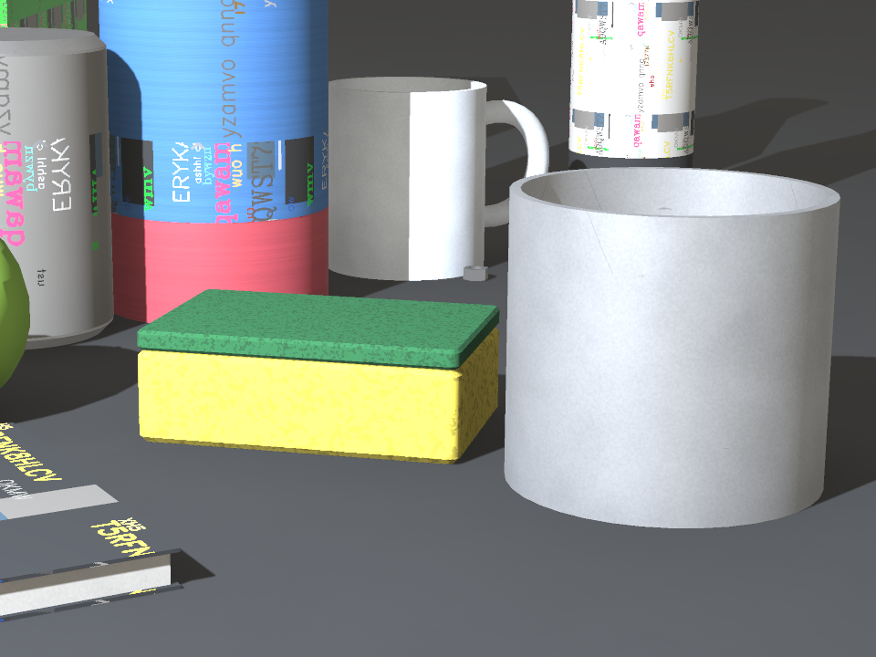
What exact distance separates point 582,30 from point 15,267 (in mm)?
391

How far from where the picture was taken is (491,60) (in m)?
1.857

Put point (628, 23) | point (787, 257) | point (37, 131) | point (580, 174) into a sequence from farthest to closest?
point (628, 23) → point (37, 131) → point (580, 174) → point (787, 257)

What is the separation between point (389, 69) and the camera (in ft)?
5.752

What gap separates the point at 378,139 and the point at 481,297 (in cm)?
8.2

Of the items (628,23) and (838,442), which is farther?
(628,23)

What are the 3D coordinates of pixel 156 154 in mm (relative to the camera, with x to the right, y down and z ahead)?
(-105, -65, 717)

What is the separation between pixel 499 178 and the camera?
1.108 m

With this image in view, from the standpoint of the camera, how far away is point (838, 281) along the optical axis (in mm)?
826

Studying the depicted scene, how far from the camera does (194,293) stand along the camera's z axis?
2.379 ft

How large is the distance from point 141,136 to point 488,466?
233 mm

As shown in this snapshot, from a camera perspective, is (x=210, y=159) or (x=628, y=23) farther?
(x=628, y=23)

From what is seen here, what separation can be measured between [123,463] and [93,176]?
0.553 ft

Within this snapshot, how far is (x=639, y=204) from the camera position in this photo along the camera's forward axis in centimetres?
57.4

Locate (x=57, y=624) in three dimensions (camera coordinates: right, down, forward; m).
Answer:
(-0.086, 0.067, 0.435)

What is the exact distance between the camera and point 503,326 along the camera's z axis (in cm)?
73.5

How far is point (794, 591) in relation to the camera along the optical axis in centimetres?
46.0
